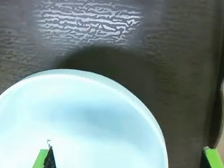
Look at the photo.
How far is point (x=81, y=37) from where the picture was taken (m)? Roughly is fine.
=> 0.17
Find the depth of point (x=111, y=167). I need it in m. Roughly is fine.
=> 0.15
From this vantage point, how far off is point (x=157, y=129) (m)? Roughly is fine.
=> 0.13
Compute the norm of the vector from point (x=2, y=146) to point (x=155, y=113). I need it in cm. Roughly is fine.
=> 11
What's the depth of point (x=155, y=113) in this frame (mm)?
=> 187
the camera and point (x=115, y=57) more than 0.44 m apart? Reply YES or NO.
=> NO
